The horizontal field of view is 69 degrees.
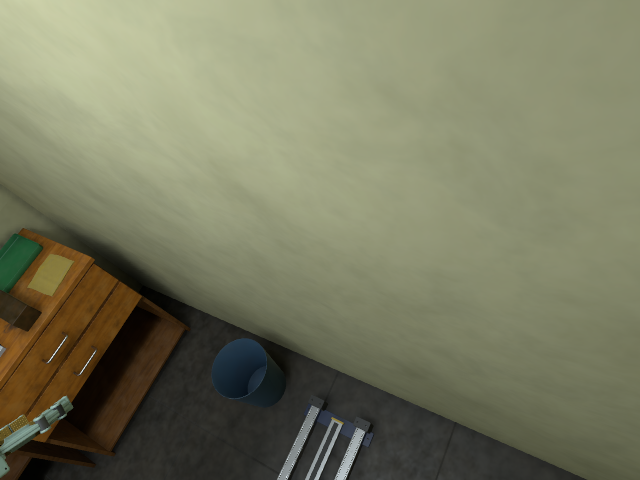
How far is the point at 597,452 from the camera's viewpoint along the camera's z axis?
1273 mm

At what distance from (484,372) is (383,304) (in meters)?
0.32

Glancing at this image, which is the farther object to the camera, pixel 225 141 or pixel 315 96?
pixel 225 141

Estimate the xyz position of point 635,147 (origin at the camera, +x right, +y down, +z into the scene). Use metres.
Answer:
(0.257, -0.075, 0.379)

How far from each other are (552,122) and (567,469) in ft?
5.65

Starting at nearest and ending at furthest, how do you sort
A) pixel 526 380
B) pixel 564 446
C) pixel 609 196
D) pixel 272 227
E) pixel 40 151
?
pixel 609 196
pixel 272 227
pixel 526 380
pixel 40 151
pixel 564 446

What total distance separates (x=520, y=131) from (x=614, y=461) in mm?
1268

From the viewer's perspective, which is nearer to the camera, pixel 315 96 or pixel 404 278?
pixel 315 96

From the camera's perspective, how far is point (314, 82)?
492 millimetres

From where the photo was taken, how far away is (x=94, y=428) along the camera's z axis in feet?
7.63

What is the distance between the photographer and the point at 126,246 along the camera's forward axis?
1.89m

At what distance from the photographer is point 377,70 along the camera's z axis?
17.17 inches

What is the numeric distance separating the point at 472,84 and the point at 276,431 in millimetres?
1994

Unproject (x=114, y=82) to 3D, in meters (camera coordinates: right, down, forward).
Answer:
(-0.309, -0.237, 0.701)

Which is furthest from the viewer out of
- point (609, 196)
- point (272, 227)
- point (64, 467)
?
point (64, 467)

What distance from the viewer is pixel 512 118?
1.350ft

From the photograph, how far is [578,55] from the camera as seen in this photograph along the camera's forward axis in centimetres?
33.5

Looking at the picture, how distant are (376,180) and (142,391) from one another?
7.119ft

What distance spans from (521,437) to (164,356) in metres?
1.71

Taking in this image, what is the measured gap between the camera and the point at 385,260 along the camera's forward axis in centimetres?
81.0

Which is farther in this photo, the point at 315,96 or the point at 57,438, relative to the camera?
the point at 57,438

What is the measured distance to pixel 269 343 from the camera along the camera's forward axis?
7.664 feet

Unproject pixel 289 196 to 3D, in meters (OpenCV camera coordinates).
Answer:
(-0.050, -0.071, 0.765)
